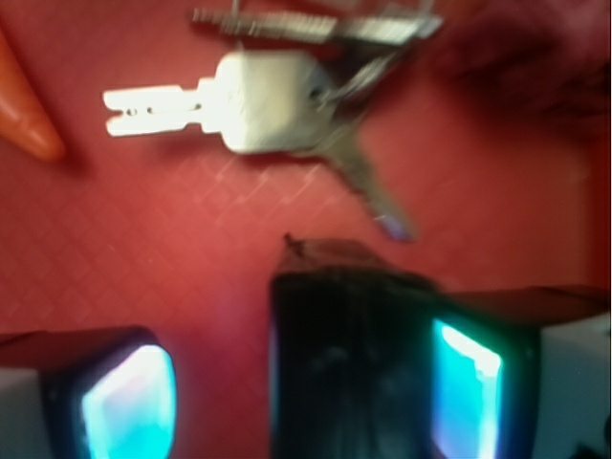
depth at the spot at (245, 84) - 7.0 cm.
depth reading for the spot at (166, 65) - 8.1 cm.
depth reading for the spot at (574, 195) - 8.2 cm.
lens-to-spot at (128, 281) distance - 7.9 cm.
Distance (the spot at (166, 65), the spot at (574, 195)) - 11.8 cm.
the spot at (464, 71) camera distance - 7.3 cm.
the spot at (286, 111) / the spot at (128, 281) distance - 5.7 cm.
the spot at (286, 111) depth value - 7.2 cm.
